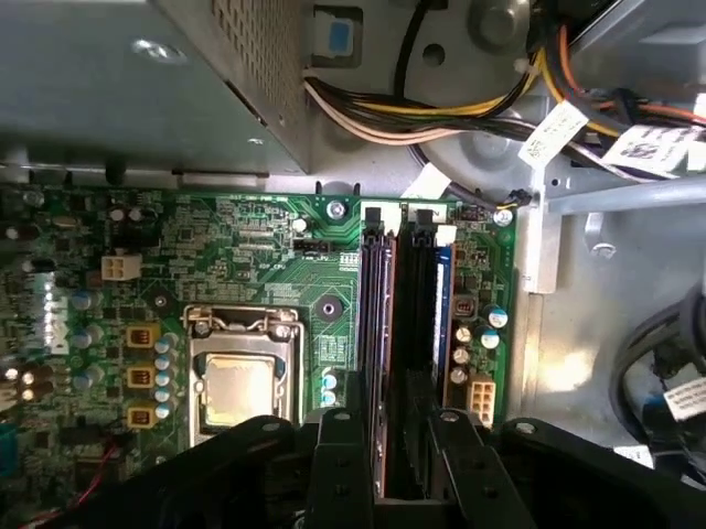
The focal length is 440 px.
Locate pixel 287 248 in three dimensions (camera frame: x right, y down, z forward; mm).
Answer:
(-29, -9, 191)

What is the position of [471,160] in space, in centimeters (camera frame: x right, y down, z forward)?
(5.3, -4.9, 19.6)

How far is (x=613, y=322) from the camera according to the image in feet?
0.689

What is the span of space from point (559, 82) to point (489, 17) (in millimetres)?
71

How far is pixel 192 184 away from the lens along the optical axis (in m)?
0.192

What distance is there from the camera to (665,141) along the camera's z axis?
0.290 ft

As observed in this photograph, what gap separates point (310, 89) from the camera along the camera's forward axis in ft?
0.565

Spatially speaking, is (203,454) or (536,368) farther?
(536,368)

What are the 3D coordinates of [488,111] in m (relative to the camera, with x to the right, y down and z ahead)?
(0.057, -0.067, 0.183)

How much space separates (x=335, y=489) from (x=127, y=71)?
7.9 centimetres

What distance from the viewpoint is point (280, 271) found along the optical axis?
0.192m

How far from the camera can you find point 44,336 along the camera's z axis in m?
0.196

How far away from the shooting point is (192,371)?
191 millimetres

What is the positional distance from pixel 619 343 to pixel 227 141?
200 mm

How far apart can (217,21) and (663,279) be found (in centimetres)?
22.6

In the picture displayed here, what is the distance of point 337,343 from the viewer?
19.4 cm

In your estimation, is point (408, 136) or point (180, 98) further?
point (408, 136)

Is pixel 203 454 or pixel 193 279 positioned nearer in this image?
pixel 203 454

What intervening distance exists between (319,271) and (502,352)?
8.9 centimetres

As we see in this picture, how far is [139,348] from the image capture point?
19.3cm

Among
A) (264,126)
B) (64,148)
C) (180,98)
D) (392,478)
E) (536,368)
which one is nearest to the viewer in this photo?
(180,98)

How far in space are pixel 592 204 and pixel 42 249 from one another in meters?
0.228

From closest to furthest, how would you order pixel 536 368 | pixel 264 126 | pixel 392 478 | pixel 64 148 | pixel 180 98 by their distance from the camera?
pixel 180 98 → pixel 264 126 → pixel 64 148 → pixel 392 478 → pixel 536 368
